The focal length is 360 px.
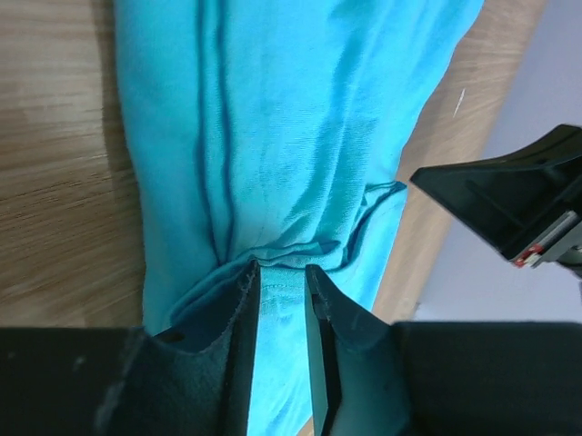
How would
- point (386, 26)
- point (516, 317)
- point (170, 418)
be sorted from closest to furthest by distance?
1. point (170, 418)
2. point (386, 26)
3. point (516, 317)

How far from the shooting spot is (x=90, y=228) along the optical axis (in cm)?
9.5

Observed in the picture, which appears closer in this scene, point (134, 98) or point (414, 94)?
point (134, 98)

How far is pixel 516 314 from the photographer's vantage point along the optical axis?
72.1 cm

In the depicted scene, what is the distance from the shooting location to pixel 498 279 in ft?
2.335

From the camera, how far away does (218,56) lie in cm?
10.0

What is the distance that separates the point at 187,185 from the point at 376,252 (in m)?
0.173

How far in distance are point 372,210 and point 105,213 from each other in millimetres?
161

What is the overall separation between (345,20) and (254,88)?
0.048 m

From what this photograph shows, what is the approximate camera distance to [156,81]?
88mm

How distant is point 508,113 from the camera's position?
1.968 feet

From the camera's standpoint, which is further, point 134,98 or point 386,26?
point 386,26

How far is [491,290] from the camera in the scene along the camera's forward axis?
73.1 cm

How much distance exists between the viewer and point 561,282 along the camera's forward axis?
2.118ft

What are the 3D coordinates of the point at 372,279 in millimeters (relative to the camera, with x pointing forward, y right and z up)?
(267, 60, -44)

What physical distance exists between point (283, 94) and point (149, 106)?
0.162ft

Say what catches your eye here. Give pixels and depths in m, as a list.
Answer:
- t-shirt (291, 118): 0.131 m

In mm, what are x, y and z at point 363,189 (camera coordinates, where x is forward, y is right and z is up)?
(187, 37, 16)
